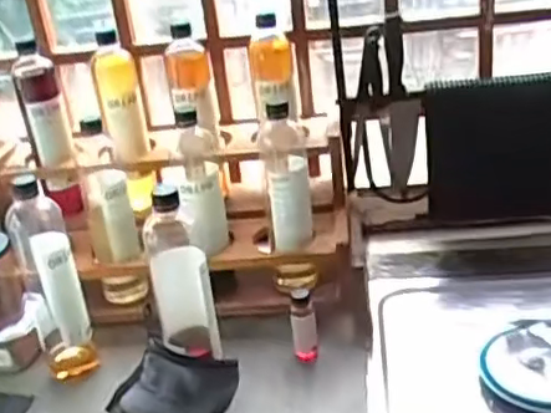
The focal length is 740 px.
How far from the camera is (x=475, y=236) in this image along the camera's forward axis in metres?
1.145

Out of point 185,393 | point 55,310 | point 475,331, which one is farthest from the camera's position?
point 475,331

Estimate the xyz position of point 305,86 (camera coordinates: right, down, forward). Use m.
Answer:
(0.046, -0.186, 1.139)

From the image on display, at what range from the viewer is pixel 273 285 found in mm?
1095

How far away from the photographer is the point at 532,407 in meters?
0.818

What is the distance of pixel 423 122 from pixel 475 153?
0.434 ft

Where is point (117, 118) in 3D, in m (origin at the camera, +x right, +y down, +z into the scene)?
(-0.234, -0.130, 1.091)

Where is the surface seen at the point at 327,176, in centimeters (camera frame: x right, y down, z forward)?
(8.0, -4.6, 112.5)

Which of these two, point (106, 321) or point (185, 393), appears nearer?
point (185, 393)

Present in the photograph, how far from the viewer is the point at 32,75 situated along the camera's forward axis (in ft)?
3.650

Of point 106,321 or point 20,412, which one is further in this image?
point 106,321

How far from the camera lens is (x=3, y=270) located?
101.1 cm

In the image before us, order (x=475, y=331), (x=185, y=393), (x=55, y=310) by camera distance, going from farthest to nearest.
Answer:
(x=475, y=331) > (x=55, y=310) > (x=185, y=393)

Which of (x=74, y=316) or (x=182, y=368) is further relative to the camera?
(x=74, y=316)

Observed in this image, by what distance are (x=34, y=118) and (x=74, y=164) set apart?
0.099 meters

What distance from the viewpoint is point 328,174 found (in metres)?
1.118

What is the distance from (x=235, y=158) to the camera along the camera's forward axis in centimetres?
110.4

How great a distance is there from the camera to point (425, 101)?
41.18 inches

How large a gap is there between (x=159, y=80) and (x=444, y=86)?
47.0cm

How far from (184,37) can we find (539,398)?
67.6 centimetres

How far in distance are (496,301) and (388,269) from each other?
16.0 cm

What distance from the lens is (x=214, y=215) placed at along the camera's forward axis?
103.8 centimetres

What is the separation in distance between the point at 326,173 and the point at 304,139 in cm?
10.7
